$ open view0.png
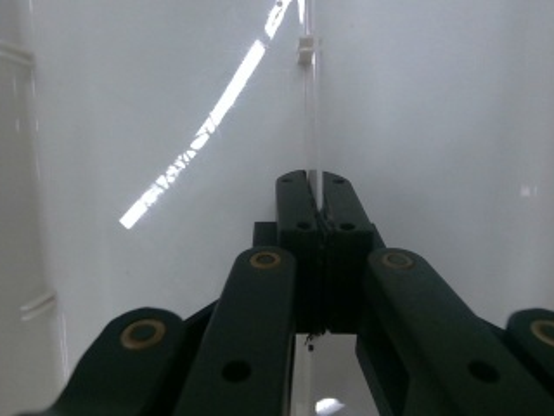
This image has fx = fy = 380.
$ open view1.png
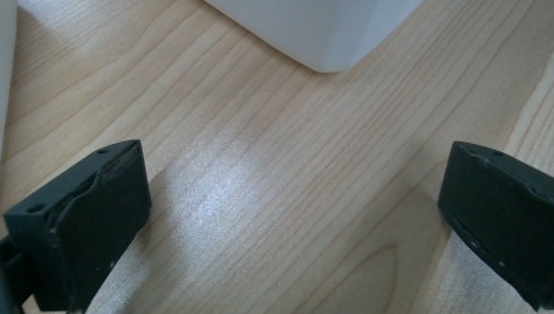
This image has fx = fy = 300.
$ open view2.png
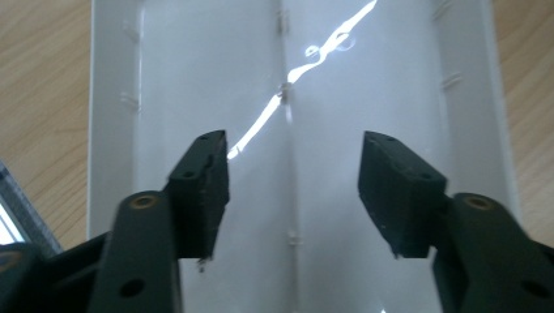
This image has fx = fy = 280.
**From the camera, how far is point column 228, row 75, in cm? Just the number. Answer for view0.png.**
14.4

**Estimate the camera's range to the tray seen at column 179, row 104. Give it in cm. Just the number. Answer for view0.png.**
14.8

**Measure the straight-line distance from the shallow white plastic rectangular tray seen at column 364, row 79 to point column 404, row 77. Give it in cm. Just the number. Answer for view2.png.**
2.1

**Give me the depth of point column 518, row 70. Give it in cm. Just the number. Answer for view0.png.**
14.3

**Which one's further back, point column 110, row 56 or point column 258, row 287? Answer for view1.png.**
point column 110, row 56

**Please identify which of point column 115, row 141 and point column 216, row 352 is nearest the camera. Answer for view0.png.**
point column 216, row 352

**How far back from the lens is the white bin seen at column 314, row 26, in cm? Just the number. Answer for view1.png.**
9.6

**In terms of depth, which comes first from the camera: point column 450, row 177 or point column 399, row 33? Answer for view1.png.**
point column 450, row 177

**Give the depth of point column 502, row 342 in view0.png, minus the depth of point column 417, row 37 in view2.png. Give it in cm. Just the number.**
-8.8

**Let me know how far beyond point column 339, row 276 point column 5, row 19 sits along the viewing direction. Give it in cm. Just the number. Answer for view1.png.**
3.0

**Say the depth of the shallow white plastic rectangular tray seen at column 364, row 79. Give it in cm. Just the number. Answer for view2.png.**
14.9

